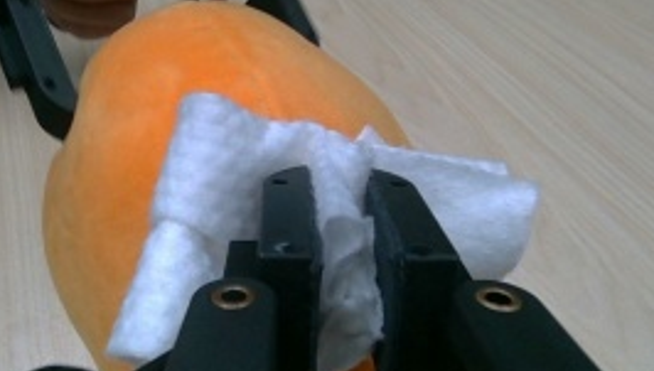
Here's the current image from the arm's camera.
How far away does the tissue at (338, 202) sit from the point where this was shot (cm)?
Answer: 9.3 cm.
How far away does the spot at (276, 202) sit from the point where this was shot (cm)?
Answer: 8.4 cm.
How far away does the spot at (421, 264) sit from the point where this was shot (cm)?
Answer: 7.3 cm.
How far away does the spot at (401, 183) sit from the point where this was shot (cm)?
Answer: 9.7 cm.
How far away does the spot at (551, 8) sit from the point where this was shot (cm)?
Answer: 39.9 cm.
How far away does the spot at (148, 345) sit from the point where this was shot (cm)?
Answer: 7.3 cm.
